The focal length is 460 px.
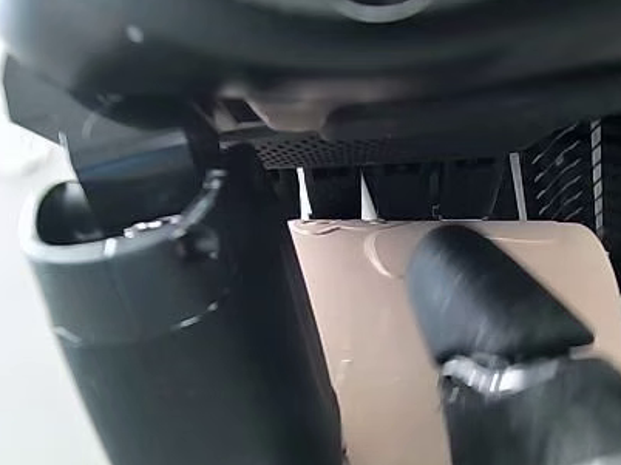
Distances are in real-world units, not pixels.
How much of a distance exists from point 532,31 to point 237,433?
0.06 metres

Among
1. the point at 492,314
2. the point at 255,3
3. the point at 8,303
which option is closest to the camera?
the point at 255,3

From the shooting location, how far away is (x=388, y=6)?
47 millimetres

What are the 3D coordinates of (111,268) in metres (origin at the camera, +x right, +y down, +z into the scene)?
(-0.020, 0.004, 0.048)

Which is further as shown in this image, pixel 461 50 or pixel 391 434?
pixel 391 434

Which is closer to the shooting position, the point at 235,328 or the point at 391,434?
the point at 235,328

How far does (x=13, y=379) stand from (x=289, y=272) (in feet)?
1.72

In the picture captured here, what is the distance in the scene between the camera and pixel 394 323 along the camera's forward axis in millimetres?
88

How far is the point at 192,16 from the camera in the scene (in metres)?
0.05

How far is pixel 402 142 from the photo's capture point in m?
0.08

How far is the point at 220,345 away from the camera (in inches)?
2.08

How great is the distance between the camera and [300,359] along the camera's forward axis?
0.203 feet

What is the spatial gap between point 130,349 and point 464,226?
0.06 meters

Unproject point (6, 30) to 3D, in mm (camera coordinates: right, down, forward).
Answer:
(-31, -20, 52)

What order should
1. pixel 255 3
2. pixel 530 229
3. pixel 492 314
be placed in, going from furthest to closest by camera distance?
pixel 530 229, pixel 492 314, pixel 255 3

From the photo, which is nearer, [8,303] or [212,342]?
[212,342]

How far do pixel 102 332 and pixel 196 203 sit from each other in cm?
1.7

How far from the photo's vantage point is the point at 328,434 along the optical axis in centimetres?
6.7

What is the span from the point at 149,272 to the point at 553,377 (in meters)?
0.05

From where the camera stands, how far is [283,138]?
0.279ft

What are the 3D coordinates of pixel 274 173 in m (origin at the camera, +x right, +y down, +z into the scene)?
(-0.008, -0.013, 0.107)

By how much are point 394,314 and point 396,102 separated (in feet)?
0.15

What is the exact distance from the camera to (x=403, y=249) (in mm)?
93
